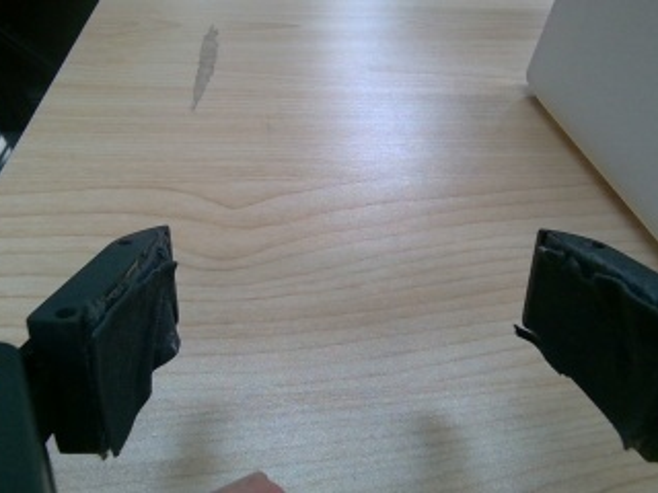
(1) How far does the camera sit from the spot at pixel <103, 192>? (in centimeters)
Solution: 16.6 cm
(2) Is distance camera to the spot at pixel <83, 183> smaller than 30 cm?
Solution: Yes
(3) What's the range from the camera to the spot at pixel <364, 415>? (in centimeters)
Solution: 11.9 cm
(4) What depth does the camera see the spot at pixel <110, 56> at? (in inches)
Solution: 9.2 in
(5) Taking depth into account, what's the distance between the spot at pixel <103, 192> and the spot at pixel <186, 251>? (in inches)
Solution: 1.8 in
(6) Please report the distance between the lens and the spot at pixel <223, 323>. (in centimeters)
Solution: 13.4 cm
